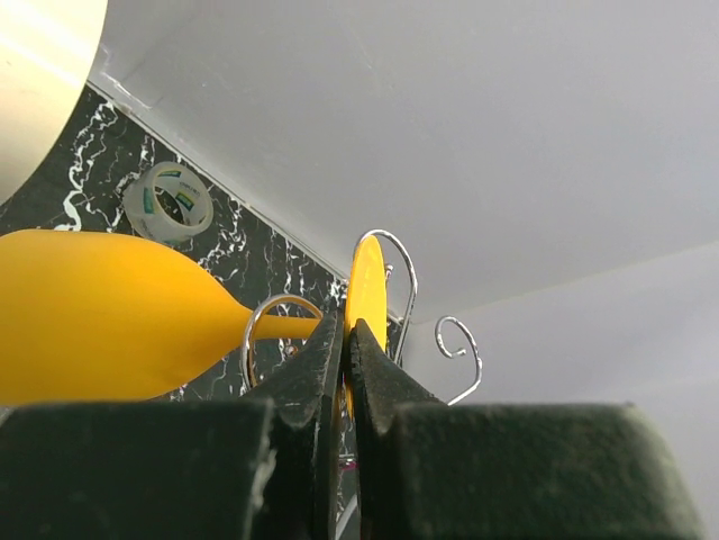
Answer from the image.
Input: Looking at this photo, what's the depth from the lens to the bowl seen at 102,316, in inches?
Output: 6.4 in
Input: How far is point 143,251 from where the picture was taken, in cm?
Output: 18.1 cm
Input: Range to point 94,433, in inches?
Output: 1.3 in
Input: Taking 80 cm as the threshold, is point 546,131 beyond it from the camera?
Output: No
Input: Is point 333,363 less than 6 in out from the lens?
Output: Yes
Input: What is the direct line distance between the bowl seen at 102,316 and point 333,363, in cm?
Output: 10.6 cm
